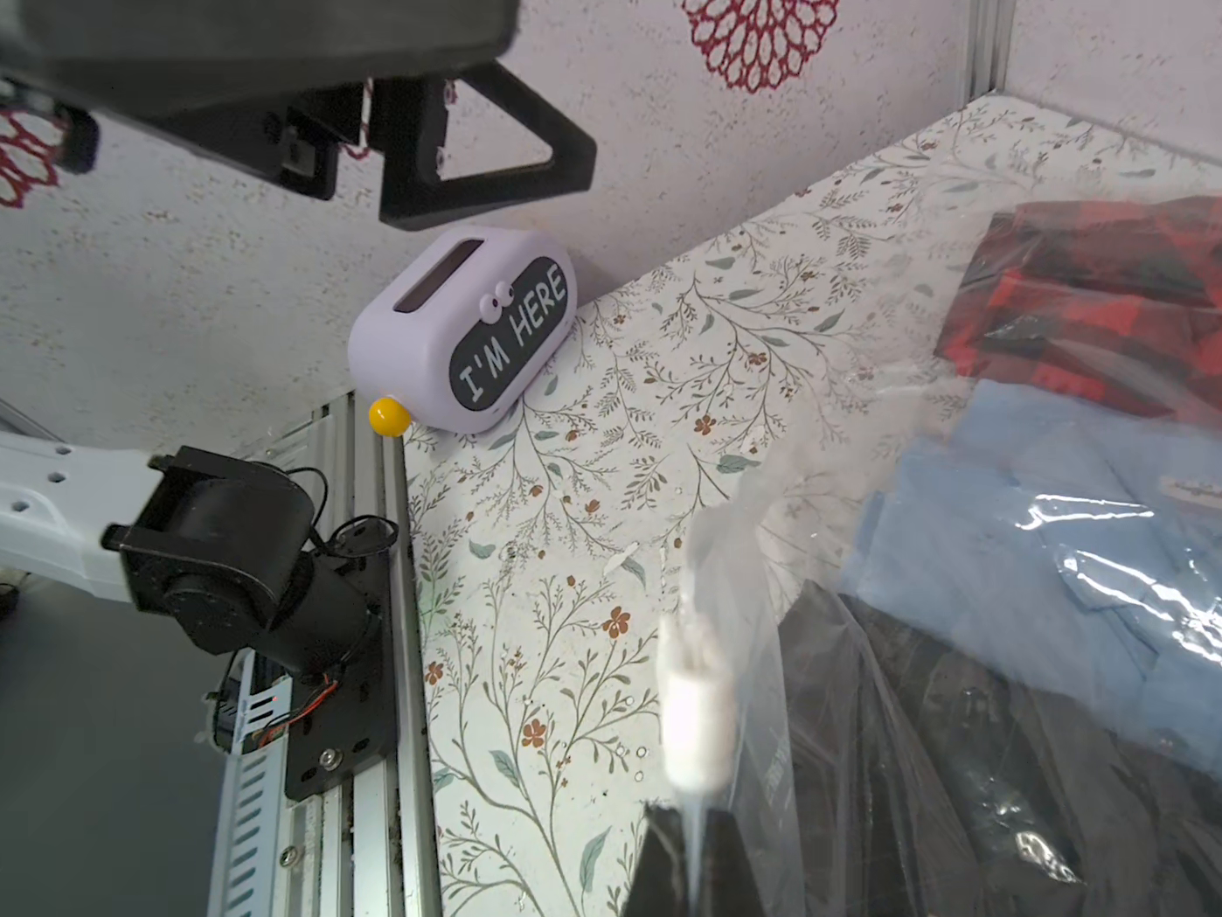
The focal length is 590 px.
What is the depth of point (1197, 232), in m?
0.402
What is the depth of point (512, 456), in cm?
50.1
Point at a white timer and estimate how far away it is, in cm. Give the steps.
Pixel: (463, 329)
Edge pixels: (371, 423), (557, 242)
Apparent span = sqrt((557 - 371)^2 + (423 - 242)^2) = 260 px
Actual span ≈ 21.8 cm
Depth = focal length * actual span / apparent span = 590 * 21.8 / 260 = 49.5 cm
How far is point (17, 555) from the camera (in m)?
0.283
